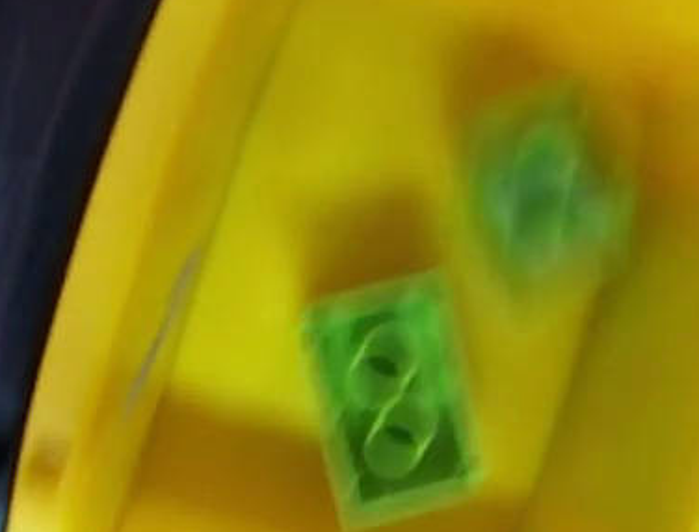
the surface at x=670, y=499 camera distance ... 0.133 m.
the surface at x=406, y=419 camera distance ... 0.165 m.
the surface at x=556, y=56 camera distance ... 0.190 m.
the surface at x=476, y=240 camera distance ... 0.192 m.
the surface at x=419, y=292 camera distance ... 0.161 m.
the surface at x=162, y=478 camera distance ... 0.188 m.
